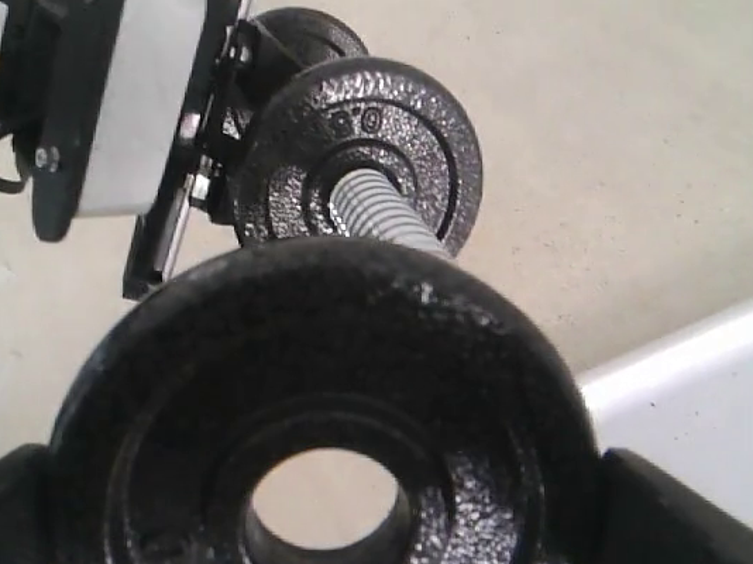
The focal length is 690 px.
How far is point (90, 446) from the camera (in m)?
0.095
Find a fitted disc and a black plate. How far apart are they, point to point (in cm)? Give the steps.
Fitted disc: pixel (361, 136), depth ≈ 22.4 cm
Black plate: pixel (447, 409), depth ≈ 9.7 cm
Gap in the image plane ≈ 7.0 cm
Depth gap = 22.4 − 9.7 = 12.7 cm
Distance = √(gap in the image plane² + depth gap²) = √(7.0² + 12.7²) = 14.5 cm
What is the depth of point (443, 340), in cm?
9.5
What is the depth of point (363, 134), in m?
0.224
